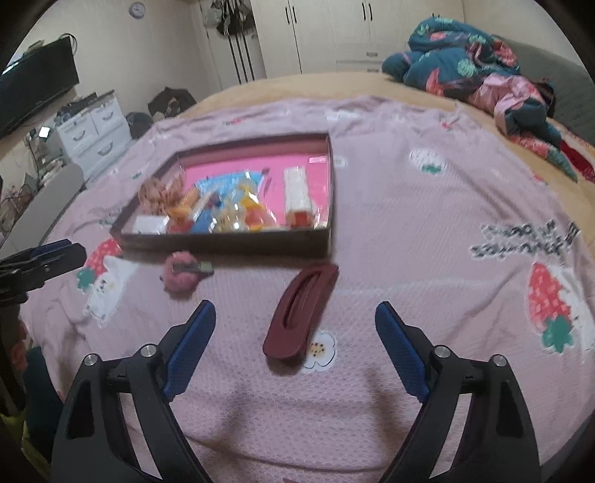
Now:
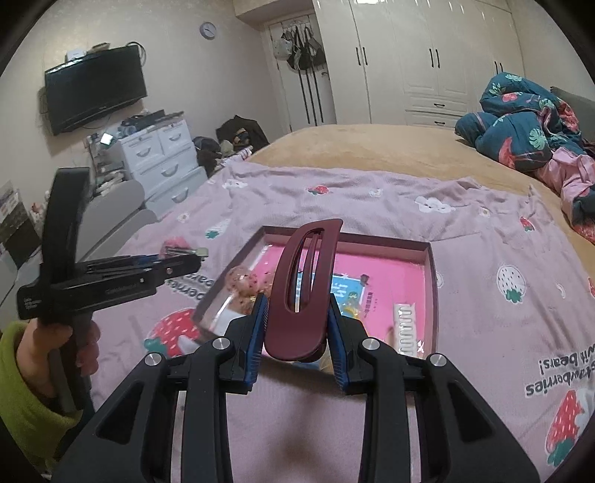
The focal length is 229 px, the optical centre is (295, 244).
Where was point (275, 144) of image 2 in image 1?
[201, 103]
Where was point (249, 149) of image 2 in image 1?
[179, 114]
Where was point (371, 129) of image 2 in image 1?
[297, 77]
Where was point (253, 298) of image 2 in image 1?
[163, 203]
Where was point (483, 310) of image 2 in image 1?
[394, 178]
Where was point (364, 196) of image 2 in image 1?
[274, 117]
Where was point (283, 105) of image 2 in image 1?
[213, 71]
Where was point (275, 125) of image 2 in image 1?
[206, 92]
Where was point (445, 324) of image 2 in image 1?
[350, 191]
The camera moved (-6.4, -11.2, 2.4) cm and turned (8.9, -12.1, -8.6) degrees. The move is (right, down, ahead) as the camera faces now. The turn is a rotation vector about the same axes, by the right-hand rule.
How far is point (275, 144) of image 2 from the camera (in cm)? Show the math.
In image 1: (201, 103)
Lens distortion: too large to triangulate
Estimated depth ≈ 116.7 cm
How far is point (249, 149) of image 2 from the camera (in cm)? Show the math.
In image 1: (179, 114)
Lens distortion: too large to triangulate
Estimated depth ≈ 186.7 cm
